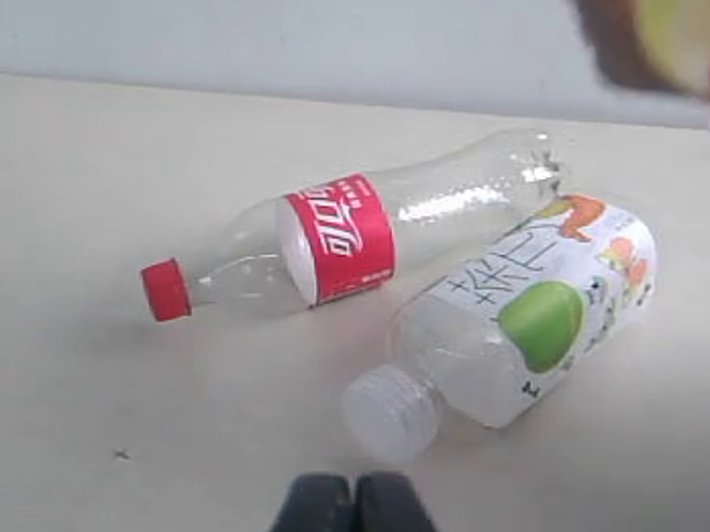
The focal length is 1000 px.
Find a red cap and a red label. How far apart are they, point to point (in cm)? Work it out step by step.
Red cap: pixel (166, 282), depth ~ 53.0 cm
Red label: pixel (341, 215), depth ~ 54.3 cm
Difference across the image ~ 9.9 cm
Depth difference = 54.3 - 53.0 = 1.3 cm
Total distance = sqrt(difference across the image**2 + depth difference**2) = sqrt(9.9**2 + 1.3**2) = 10.0 cm
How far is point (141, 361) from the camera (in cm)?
54.0
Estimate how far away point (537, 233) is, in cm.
48.3
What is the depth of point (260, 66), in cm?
81.5
